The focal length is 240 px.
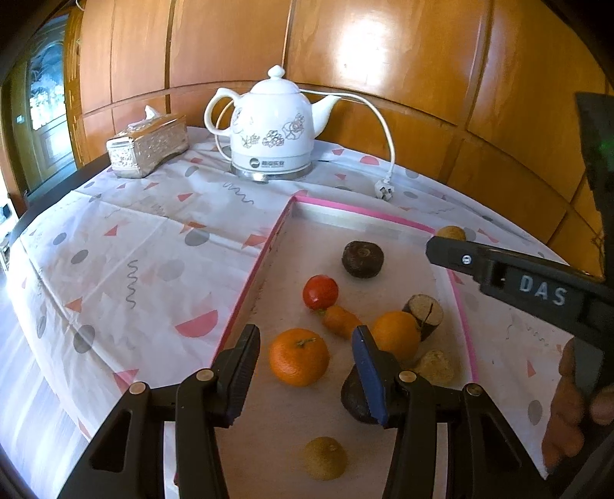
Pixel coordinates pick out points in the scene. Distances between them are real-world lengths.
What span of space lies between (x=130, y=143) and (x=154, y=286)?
1.082 ft

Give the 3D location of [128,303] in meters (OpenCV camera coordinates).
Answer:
(-0.167, 0.034, 0.175)

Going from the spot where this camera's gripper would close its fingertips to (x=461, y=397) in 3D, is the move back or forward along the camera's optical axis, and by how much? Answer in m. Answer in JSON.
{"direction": "back", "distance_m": 0.070}

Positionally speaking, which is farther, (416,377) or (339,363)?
(339,363)

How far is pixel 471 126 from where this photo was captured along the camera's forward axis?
0.320m

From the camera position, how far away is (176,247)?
235mm

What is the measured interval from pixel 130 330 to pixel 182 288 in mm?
65

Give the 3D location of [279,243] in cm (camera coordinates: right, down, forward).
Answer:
(-2.6, -2.5, 24.9)

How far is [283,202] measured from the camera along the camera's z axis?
307mm

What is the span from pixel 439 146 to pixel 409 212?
8.67 inches

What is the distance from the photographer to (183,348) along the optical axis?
157mm

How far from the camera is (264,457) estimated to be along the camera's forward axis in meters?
0.110

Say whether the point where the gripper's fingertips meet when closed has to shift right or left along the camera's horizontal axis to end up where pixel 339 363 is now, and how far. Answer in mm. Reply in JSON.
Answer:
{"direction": "right", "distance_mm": 26}

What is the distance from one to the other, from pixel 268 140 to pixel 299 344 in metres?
0.303

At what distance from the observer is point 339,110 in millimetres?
403

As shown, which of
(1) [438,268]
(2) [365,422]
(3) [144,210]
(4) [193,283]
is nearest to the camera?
(2) [365,422]

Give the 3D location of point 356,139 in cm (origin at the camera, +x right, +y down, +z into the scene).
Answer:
(10.8, -26.8, 43.5)

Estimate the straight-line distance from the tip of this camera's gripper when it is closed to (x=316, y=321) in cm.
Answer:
5.9

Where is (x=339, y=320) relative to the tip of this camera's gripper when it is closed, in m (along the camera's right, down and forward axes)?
(0.026, 0.005, 0.041)

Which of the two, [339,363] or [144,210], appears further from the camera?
[144,210]

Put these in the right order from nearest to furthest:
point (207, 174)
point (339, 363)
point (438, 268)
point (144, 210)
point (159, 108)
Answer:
1. point (339, 363)
2. point (438, 268)
3. point (144, 210)
4. point (207, 174)
5. point (159, 108)

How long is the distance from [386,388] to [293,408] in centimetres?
9.3

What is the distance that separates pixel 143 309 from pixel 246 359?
15.1cm

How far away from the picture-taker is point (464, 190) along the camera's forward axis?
1.361 ft

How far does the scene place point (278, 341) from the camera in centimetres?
14.0

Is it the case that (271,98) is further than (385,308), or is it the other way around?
(271,98)

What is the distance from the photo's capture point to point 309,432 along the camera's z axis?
12.6 centimetres
